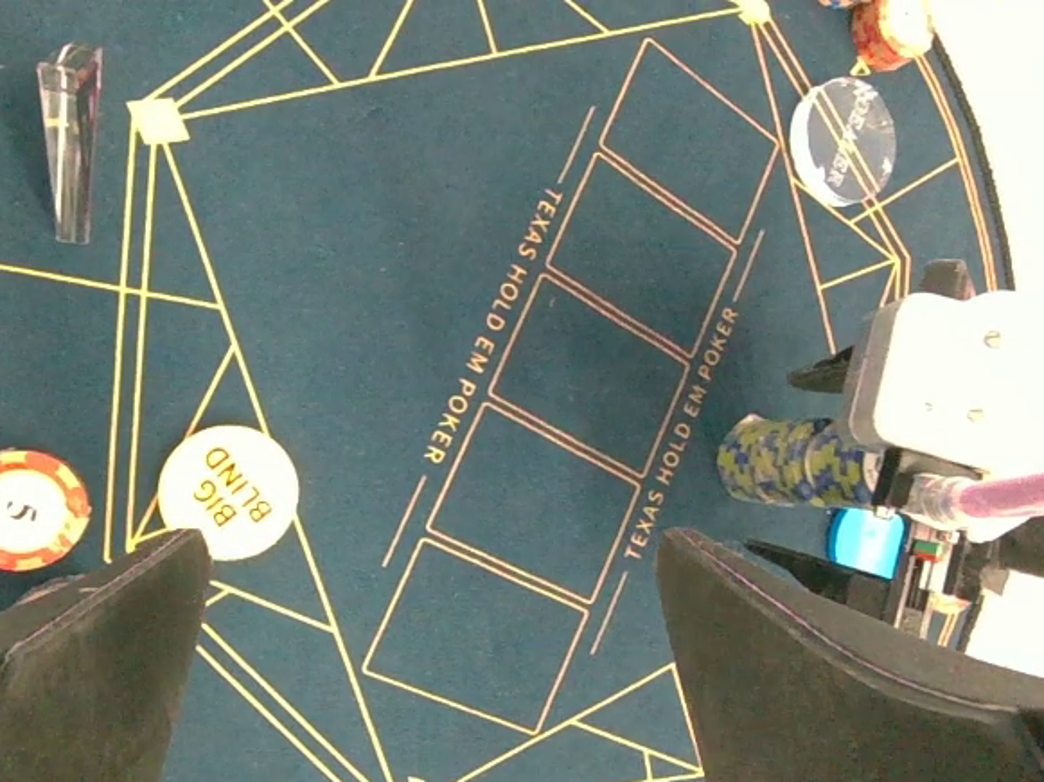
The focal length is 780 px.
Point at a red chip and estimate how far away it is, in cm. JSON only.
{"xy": [20, 509], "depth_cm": 25.6}
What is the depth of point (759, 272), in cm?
38.3
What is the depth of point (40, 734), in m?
0.087
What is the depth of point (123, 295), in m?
0.278
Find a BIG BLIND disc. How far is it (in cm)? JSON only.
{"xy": [229, 495], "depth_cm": 28.8}
